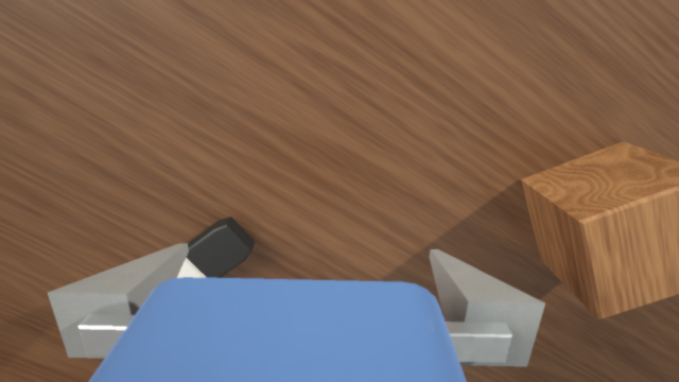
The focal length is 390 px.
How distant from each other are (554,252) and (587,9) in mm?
111

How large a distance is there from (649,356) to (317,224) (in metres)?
0.224

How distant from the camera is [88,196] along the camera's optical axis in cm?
19.6

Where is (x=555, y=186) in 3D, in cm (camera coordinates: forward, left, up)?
(18.0, -9.9, 0.2)

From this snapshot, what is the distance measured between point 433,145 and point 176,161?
0.412ft

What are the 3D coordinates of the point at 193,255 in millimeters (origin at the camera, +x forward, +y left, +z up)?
(195, 73, -32)

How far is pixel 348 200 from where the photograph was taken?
201 mm

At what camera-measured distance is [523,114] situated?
0.187 metres

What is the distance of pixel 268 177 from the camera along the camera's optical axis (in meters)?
0.195

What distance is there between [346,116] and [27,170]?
15.7 cm

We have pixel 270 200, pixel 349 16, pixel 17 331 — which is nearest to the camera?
pixel 349 16

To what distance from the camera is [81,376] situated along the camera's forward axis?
237 millimetres

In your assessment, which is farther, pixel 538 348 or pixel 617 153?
pixel 538 348

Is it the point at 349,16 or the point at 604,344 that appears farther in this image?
the point at 604,344

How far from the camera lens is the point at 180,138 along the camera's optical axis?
0.187m

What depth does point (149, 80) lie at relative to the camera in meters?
0.177

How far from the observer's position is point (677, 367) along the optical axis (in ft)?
0.813
